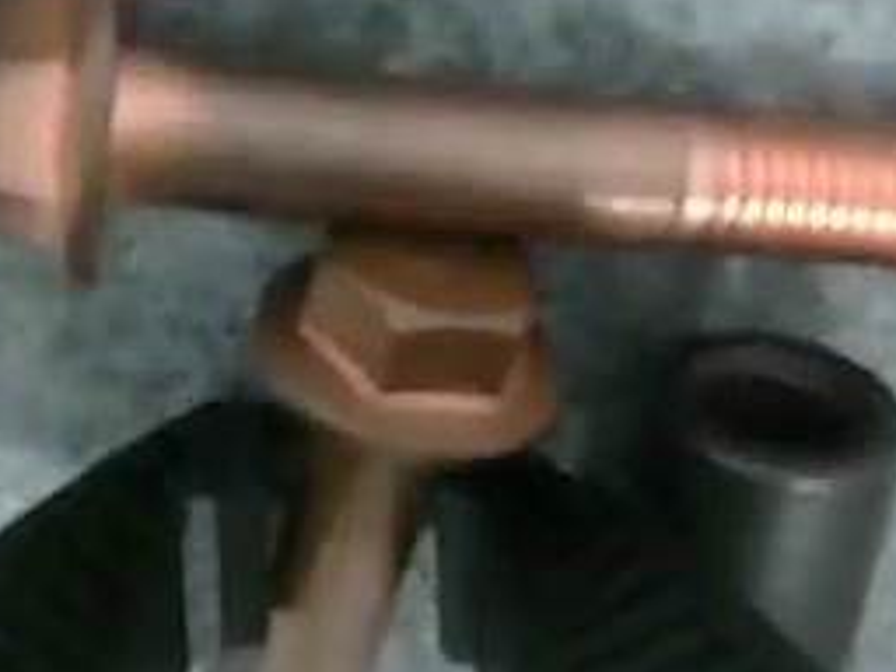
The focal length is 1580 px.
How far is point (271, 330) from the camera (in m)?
0.10
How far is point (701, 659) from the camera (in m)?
0.09
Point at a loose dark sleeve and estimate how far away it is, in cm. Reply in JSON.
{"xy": [782, 481], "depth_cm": 10.1}
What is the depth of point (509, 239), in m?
0.10
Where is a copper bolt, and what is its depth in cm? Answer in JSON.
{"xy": [404, 341], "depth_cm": 9.4}
